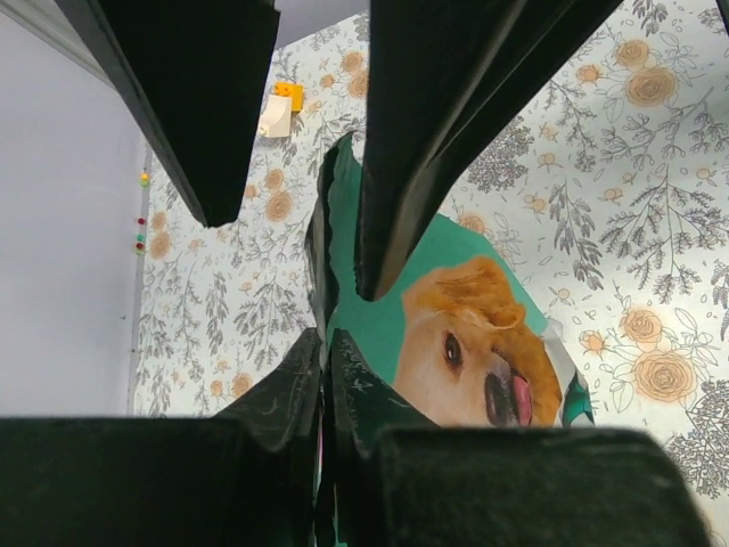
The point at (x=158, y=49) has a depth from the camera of 84 millimetres.
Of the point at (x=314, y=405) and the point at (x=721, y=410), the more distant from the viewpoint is the point at (x=721, y=410).
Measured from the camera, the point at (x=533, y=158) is 490 millimetres away.
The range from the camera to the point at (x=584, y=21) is 87 millimetres.
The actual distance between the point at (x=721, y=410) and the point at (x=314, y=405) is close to 406 millimetres.
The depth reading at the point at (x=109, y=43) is 77 millimetres.
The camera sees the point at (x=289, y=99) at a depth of 613 millimetres.
